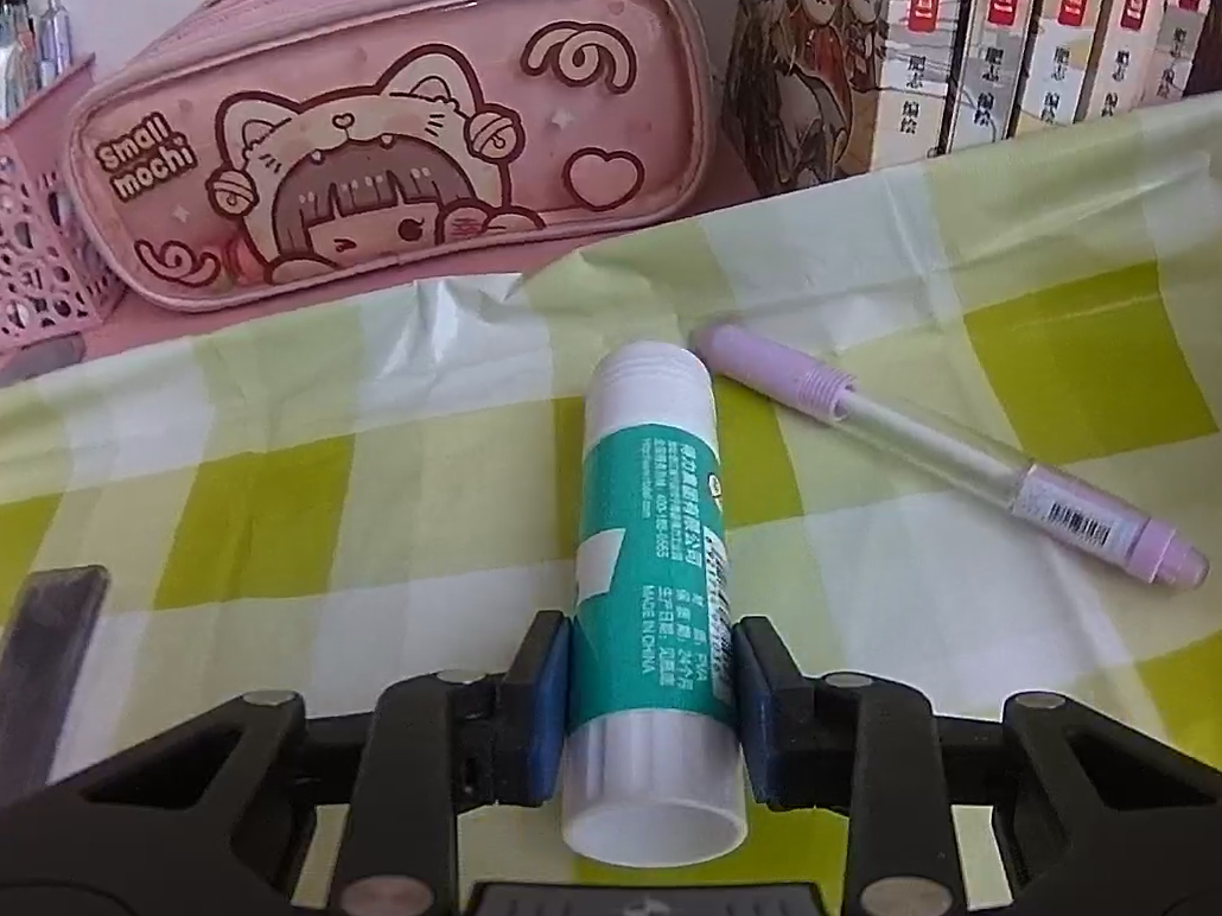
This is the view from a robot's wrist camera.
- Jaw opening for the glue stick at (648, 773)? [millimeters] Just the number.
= 23
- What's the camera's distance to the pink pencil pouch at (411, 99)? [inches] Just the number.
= 10.2
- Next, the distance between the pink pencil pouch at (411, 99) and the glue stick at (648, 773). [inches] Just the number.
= 8.8
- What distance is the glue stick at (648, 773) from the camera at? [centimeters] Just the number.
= 11.3
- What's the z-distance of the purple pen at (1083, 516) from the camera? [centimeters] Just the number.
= 16.9
